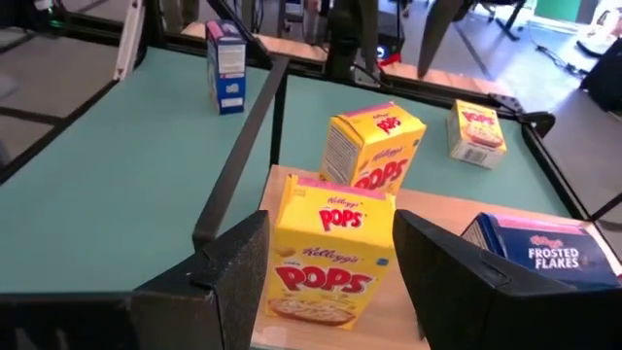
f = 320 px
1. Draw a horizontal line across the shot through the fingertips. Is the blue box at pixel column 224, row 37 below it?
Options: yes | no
no
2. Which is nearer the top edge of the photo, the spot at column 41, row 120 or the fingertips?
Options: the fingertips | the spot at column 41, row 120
the spot at column 41, row 120
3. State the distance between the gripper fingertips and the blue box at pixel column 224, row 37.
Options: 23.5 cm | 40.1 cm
40.1 cm
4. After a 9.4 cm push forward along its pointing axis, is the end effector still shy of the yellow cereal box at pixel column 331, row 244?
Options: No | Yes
No
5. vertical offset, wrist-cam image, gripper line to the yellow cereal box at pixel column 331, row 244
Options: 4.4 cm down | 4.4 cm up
4.4 cm down
